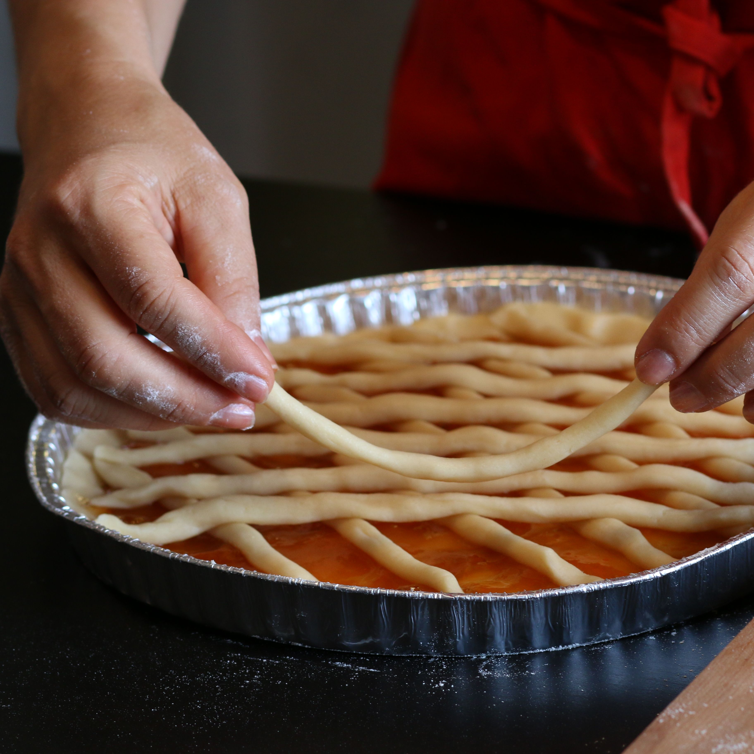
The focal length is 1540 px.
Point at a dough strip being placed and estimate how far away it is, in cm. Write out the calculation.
Pixel: (462, 465)
Opposite edges: (268, 407), (631, 414)
Size in the image = sqrt((631 - 268)^2 + (414 - 407)^2) = 363 px
Actual size: about 11.7 cm
Depth = focal length * actual size / size in the image = 1540 * 11.7 / 363 = 49.6 cm
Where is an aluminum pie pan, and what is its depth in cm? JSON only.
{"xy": [462, 612], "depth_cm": 44.2}
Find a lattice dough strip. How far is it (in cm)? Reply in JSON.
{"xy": [499, 444], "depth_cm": 55.2}
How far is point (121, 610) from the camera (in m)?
0.48
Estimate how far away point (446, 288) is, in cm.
69.9
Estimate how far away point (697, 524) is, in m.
0.50
